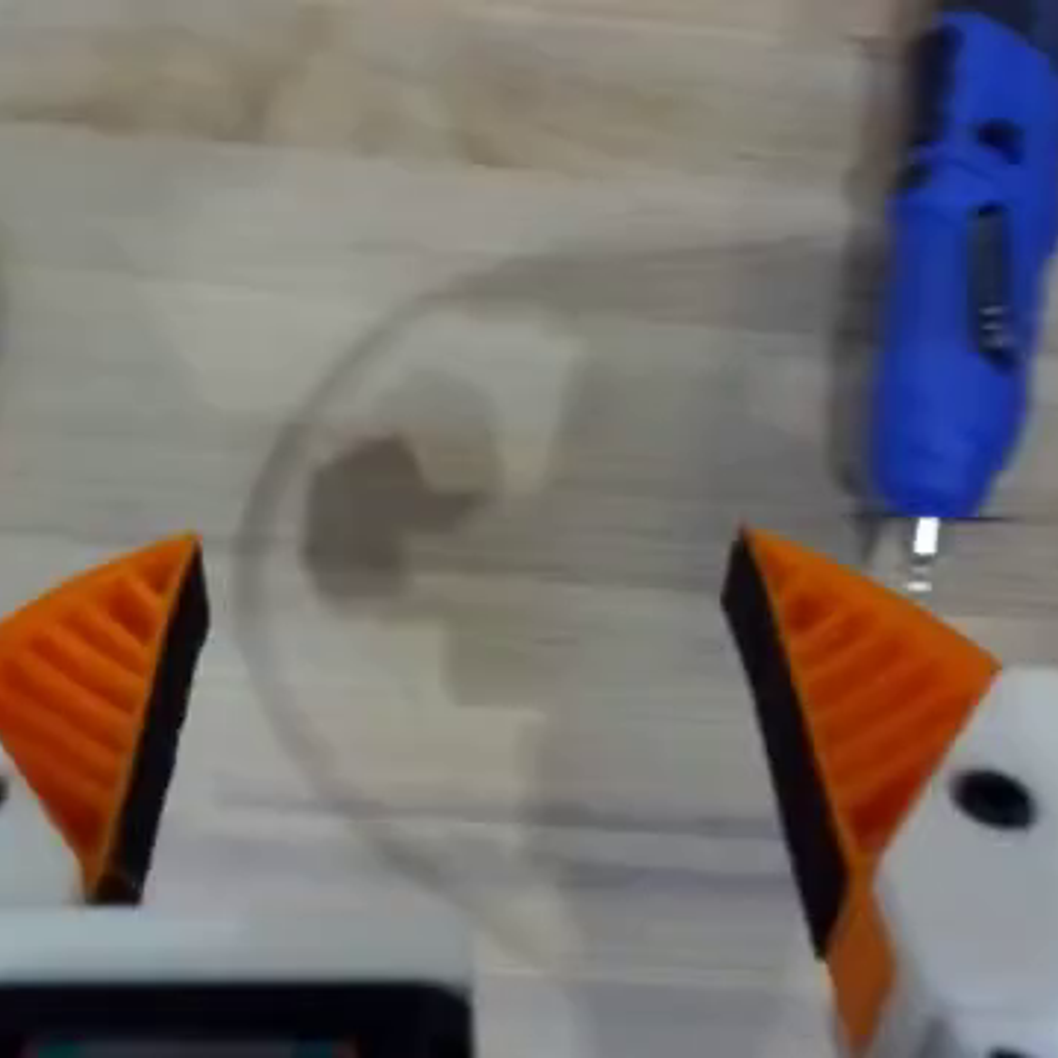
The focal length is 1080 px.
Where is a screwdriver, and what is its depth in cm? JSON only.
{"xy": [983, 180], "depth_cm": 32.3}
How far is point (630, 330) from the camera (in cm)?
36.7
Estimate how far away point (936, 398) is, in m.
0.327
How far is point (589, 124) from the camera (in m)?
0.359
